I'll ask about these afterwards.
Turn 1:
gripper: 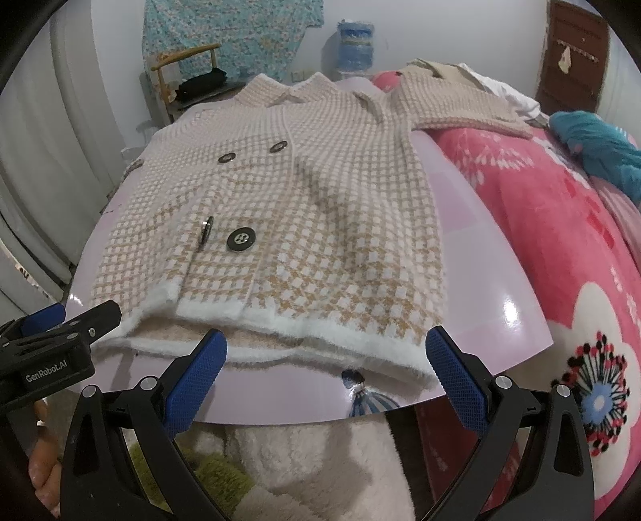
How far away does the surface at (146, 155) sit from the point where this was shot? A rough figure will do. Around 0.29 m.
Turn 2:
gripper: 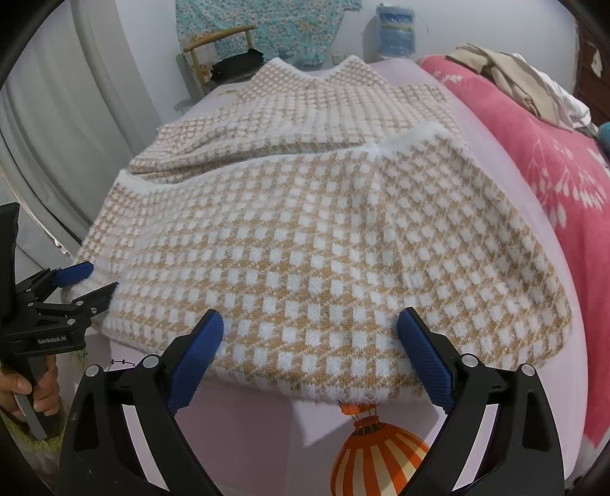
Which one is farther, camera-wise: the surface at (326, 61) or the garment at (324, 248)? The surface at (326, 61).
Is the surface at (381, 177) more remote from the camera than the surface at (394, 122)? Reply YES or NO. NO.
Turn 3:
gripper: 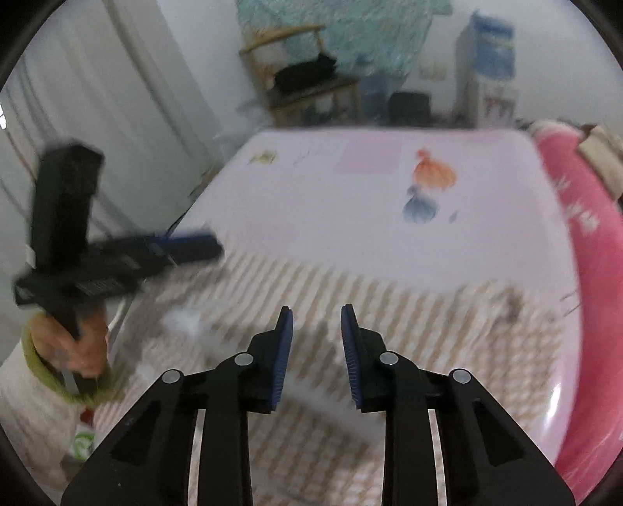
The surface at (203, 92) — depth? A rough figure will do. Around 1.02 m.
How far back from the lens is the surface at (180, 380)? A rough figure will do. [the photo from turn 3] Around 0.06 m.
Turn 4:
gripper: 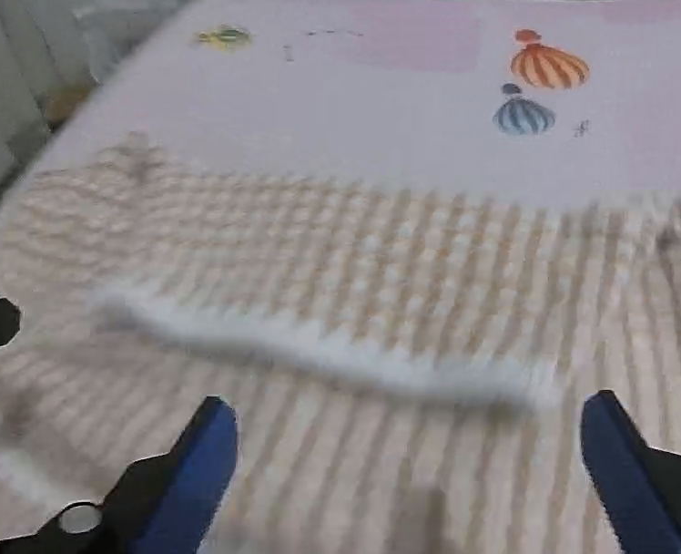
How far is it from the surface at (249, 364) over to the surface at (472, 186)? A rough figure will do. Around 0.17 m.
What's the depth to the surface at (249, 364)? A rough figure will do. Around 0.23 m.
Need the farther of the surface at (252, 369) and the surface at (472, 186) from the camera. The surface at (472, 186).
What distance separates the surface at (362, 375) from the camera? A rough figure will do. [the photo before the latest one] Around 0.07 m.
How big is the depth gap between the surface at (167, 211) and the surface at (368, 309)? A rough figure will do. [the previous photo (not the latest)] Around 1.01 m.
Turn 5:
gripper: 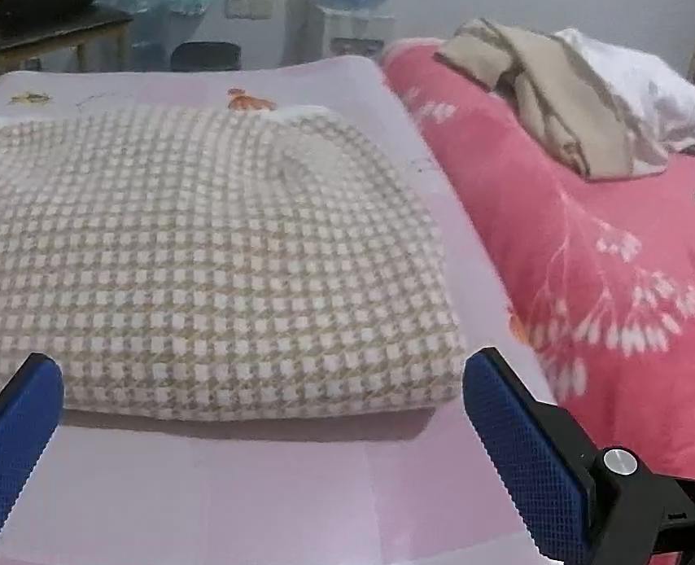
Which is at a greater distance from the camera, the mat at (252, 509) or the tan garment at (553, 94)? The tan garment.
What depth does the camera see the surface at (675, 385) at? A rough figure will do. Around 0.28 m.
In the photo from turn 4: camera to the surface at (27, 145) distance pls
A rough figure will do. Around 1.36 m.
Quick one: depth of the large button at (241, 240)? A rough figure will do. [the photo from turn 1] Around 0.19 m.
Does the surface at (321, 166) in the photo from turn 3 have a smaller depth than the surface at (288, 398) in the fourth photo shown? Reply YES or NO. NO.
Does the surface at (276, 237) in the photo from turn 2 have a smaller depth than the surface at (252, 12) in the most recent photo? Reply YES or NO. YES.
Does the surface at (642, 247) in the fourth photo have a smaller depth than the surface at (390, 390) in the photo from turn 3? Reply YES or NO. NO.
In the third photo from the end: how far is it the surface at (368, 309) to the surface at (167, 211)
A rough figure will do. Around 1.40 m.
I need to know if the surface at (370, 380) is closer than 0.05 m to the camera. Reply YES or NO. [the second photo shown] NO.
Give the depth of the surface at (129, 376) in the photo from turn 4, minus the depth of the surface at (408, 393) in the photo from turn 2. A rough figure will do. 0.15 m.
